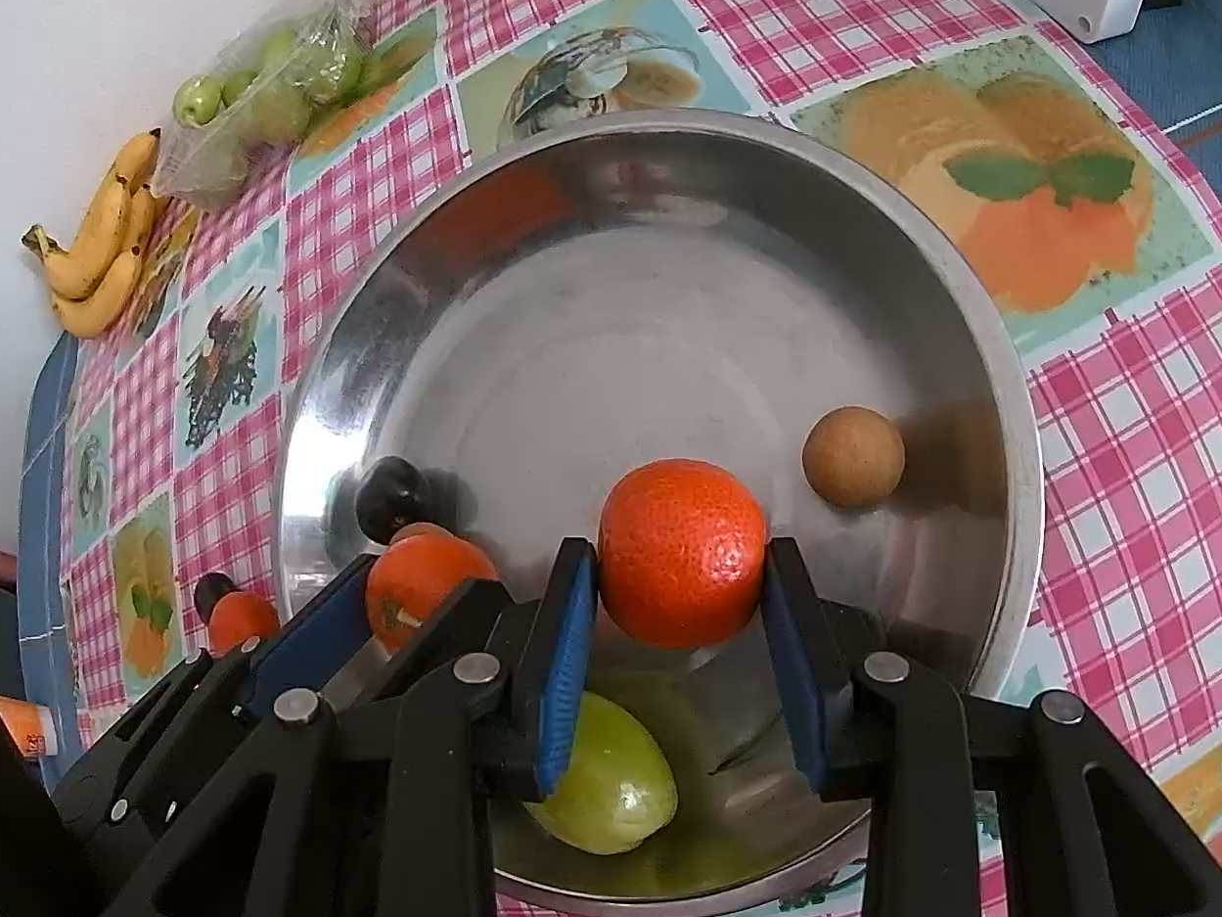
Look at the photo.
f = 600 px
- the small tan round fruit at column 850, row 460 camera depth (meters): 0.14
